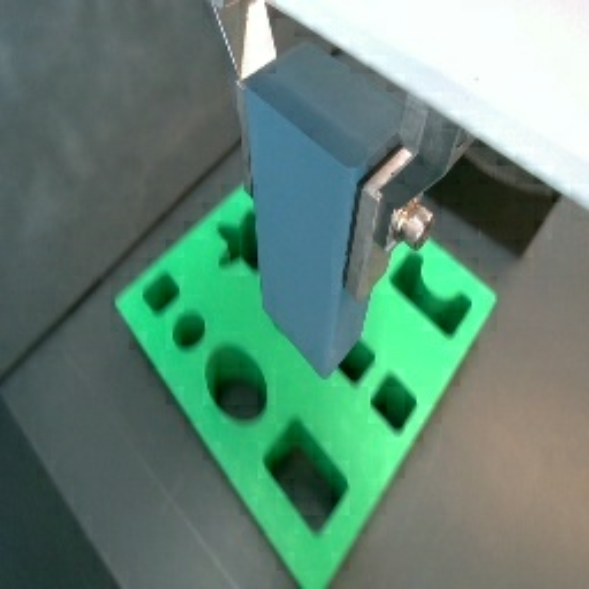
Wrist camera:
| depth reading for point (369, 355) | 287 mm |
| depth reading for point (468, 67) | 66 mm |
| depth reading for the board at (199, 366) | 277 mm |
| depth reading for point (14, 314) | 327 mm |
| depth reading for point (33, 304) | 335 mm |
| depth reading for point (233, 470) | 244 mm |
